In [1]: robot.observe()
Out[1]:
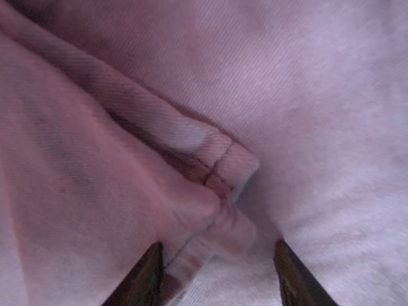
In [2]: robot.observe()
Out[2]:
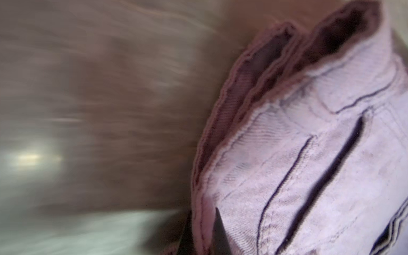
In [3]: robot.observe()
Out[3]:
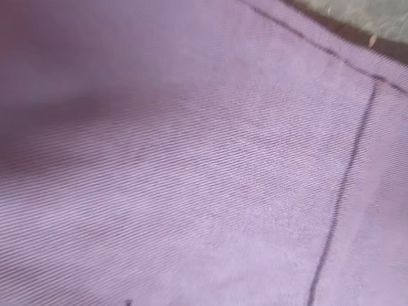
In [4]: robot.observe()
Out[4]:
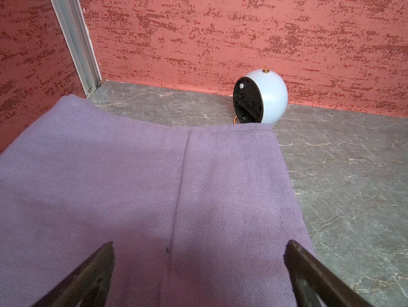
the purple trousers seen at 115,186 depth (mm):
200
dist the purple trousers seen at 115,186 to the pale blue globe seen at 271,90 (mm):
241
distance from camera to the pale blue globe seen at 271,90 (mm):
251
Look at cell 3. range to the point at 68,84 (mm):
161
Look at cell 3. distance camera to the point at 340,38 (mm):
221
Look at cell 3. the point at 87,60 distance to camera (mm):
162
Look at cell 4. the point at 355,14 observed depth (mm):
326
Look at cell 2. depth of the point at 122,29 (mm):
58
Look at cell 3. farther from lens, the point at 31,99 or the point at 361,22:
point at 361,22
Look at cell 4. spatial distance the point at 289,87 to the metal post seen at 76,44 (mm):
489
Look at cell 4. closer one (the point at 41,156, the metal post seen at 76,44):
point at 41,156
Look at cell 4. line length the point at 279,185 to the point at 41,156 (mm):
289
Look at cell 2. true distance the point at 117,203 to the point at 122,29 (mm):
71
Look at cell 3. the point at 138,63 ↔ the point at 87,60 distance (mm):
23
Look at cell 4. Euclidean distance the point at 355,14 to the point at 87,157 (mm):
507
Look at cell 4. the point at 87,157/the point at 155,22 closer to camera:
point at 87,157
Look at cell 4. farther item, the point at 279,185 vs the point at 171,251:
point at 279,185
